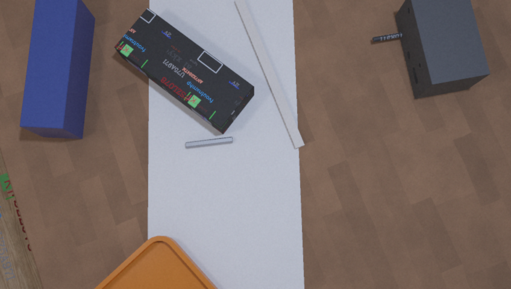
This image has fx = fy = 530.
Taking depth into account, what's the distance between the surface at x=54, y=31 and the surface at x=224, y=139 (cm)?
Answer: About 25.1 cm.
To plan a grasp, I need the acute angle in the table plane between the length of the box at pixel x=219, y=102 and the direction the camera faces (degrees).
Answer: About 52°.
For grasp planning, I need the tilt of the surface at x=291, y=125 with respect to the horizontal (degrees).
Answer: About 0°.
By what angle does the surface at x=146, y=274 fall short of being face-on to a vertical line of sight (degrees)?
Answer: About 0°.
